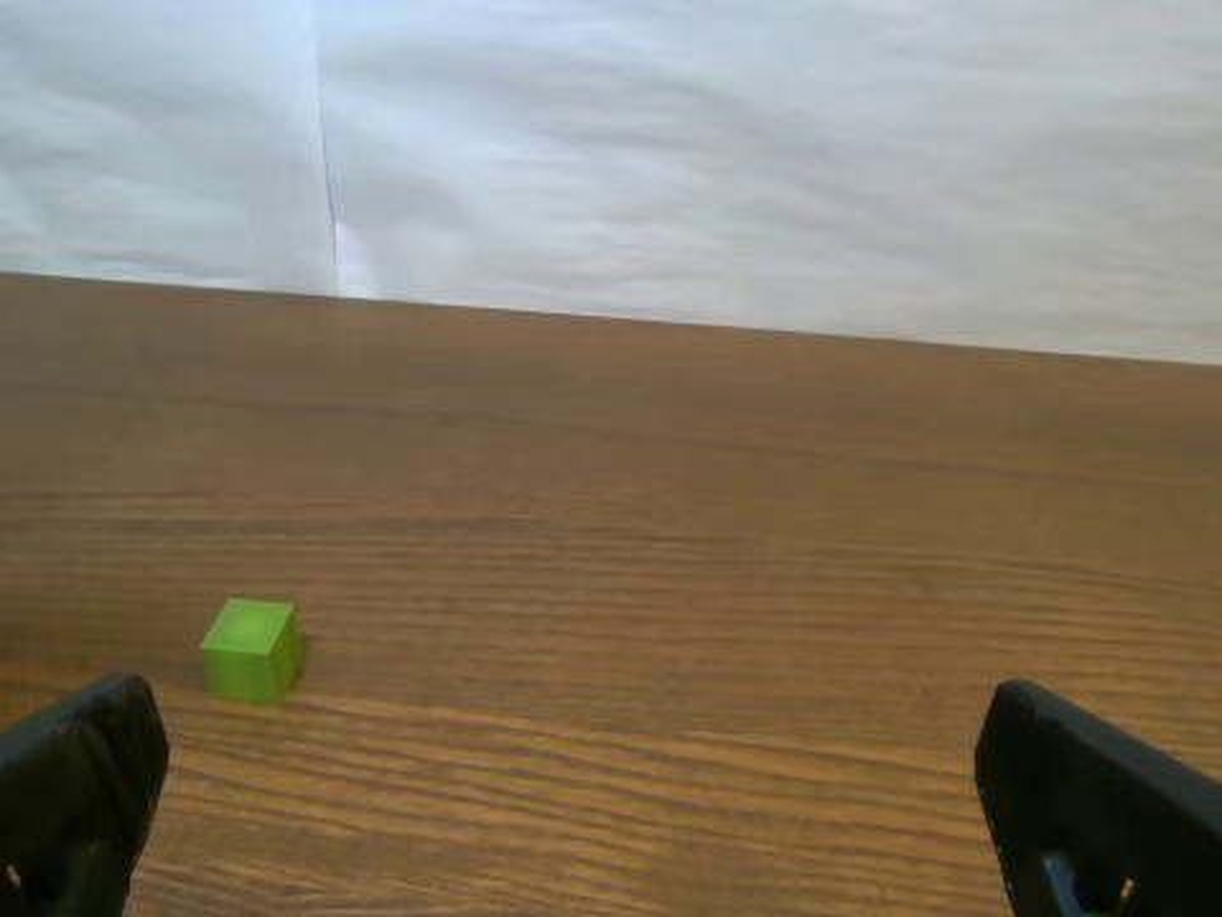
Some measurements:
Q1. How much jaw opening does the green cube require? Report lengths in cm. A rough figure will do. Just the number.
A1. 4

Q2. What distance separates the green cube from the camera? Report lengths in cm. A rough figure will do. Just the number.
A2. 30

